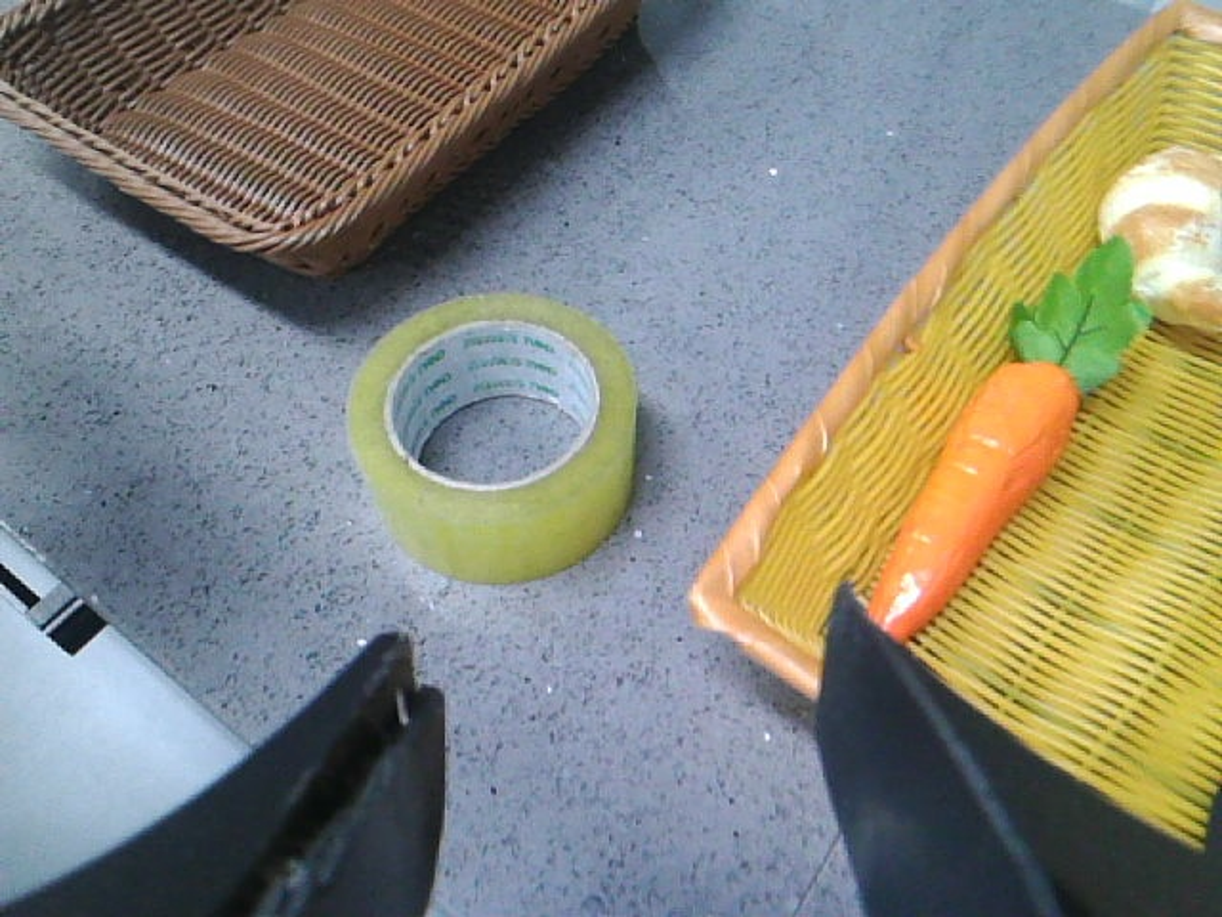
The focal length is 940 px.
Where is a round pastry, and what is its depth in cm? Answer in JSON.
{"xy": [1165, 205], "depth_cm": 39.6}
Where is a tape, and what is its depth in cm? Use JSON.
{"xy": [499, 344], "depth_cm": 39.1}
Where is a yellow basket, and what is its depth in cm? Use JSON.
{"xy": [1083, 631], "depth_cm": 34.3}
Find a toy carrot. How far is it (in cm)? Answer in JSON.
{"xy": [1007, 438], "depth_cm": 35.1}
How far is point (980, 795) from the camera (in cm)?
7.4
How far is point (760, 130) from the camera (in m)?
0.521
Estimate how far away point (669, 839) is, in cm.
31.2
